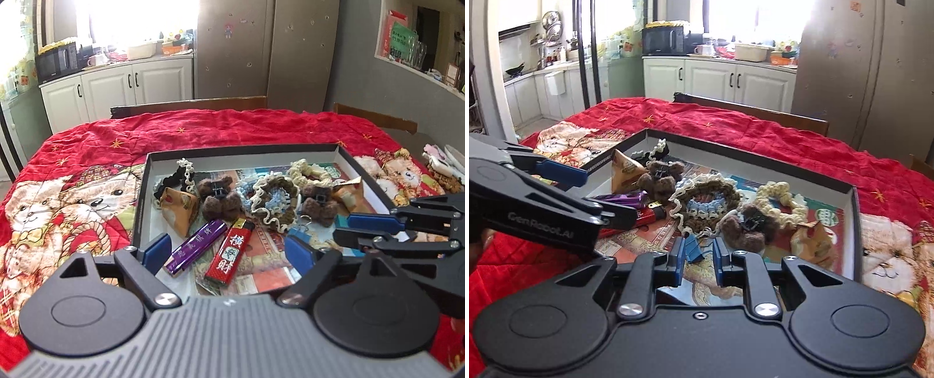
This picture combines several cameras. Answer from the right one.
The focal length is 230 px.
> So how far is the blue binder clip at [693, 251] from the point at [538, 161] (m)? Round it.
approx 0.17 meters
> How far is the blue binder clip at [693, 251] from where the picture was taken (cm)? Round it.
It's about 20 centimeters away.
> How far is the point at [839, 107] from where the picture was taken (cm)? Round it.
Approximately 103 centimeters.
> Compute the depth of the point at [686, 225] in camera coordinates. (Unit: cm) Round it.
It's roughly 22 centimeters from the lens.
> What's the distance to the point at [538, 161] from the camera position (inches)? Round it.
The point at [538, 161] sits about 7 inches away.
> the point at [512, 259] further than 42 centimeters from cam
no
